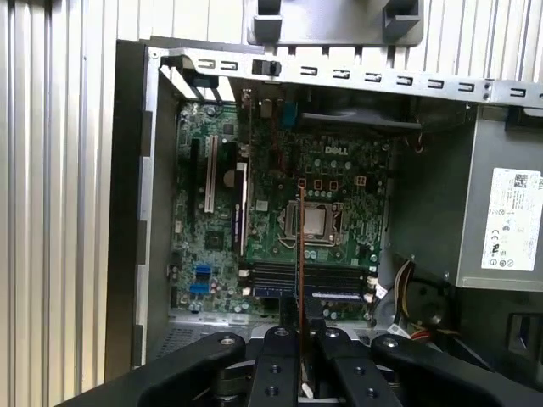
the green circuit board at pixel (356,181) z-depth:
38.6 centimeters.
depth at the grey power supply at pixel (488,144):
25.1 centimeters.
the spot at (195,227) camera distance:
38.9 centimeters.
measured distance the grey power supply at pixel (488,144) to the green circuit board at pixel (356,181):
15.2 centimeters.
estimated depth of the spot at (403,351):
10.8 centimeters.
